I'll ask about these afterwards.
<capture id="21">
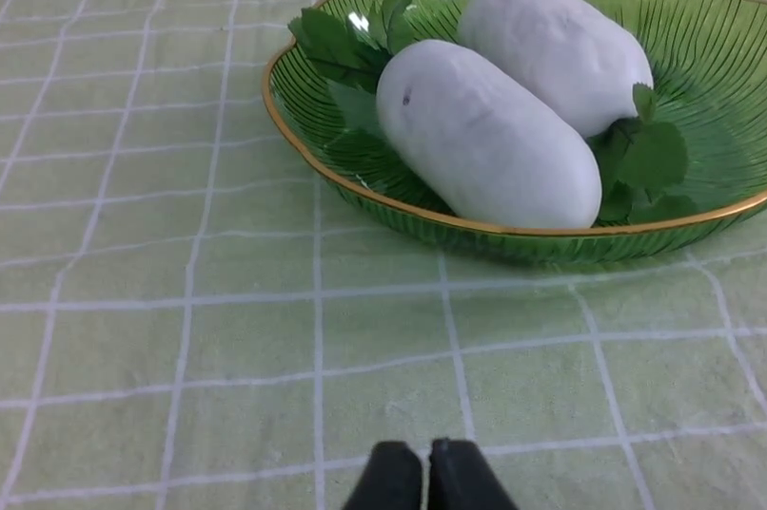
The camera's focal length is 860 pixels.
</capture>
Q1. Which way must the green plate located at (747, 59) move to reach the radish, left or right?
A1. left

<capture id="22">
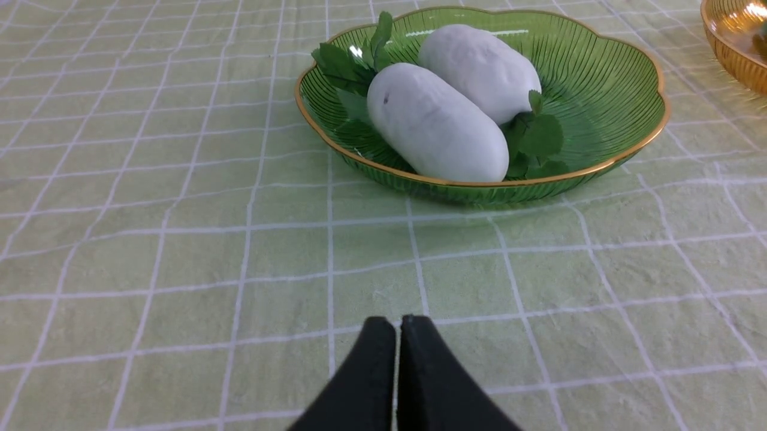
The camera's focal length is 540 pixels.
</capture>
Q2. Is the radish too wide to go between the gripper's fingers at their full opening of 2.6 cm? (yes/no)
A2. yes

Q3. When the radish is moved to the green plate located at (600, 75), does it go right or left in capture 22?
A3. right

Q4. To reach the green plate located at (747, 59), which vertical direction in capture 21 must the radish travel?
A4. up

